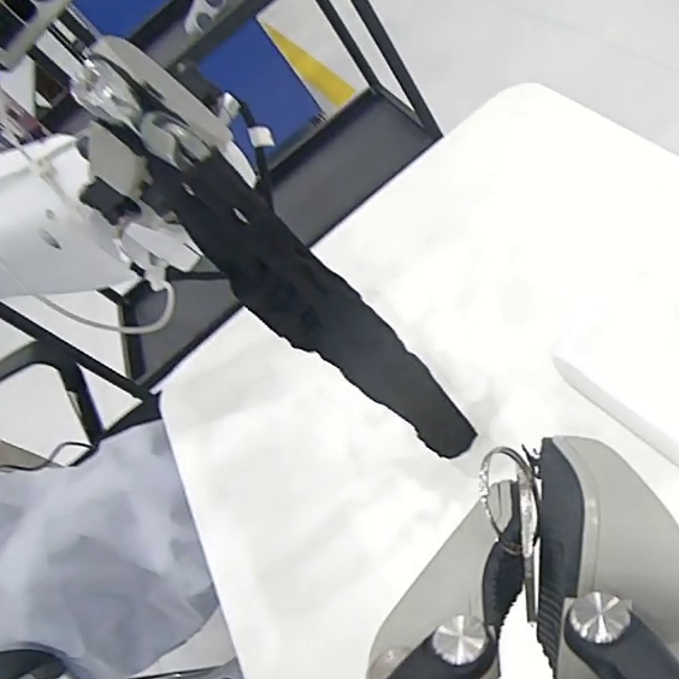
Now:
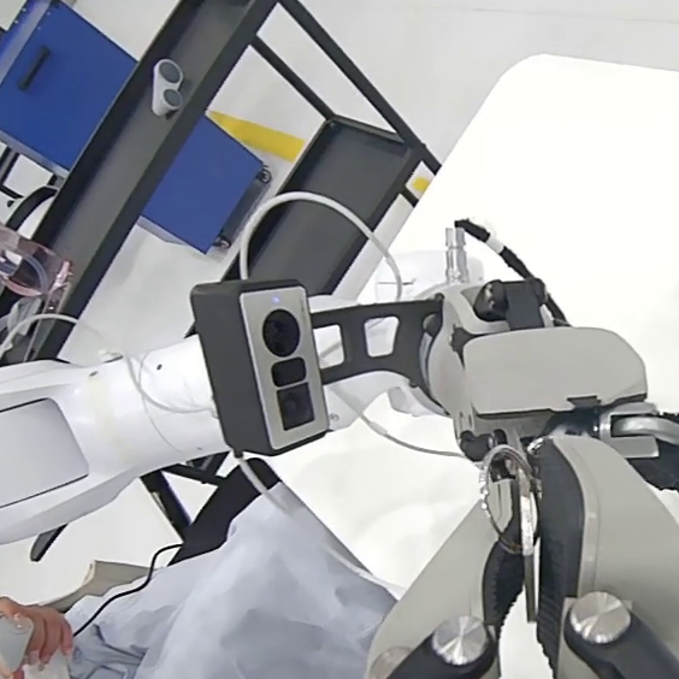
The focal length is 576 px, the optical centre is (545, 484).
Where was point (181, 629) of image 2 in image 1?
[25, 531]
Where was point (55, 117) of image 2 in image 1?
[125, 7]
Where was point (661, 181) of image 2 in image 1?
[590, 240]
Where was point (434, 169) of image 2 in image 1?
hidden
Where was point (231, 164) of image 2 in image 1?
[289, 100]
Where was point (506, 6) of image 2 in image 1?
[591, 31]
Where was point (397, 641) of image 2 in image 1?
on the gripper
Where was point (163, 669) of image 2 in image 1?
out of view
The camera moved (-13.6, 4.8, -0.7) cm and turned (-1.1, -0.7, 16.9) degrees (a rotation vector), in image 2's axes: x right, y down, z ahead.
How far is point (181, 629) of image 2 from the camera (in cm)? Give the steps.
In image 1: (25, 531)
Lens distortion: too large to triangulate
Depth by eye ≈ 67.6 cm
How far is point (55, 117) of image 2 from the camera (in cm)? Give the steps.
In image 1: (125, 7)
Lens distortion: too large to triangulate
Depth by eye ≈ 142.2 cm
